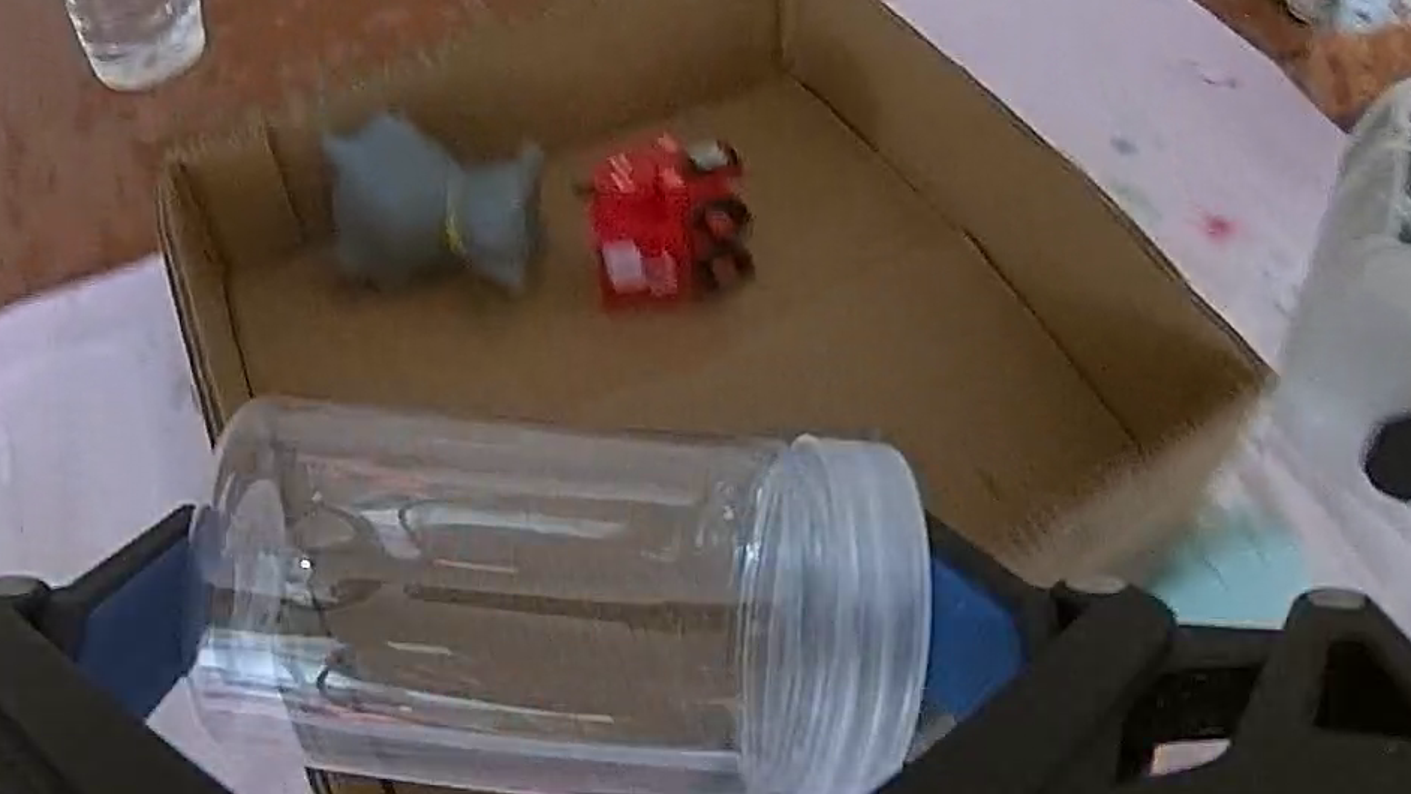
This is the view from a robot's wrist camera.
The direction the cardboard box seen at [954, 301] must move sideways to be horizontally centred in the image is left.
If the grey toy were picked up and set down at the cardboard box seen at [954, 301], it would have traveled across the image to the right.
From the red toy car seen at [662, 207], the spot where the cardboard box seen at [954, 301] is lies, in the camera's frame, 3.8 in right, 1.2 in down and 0.4 in forward.
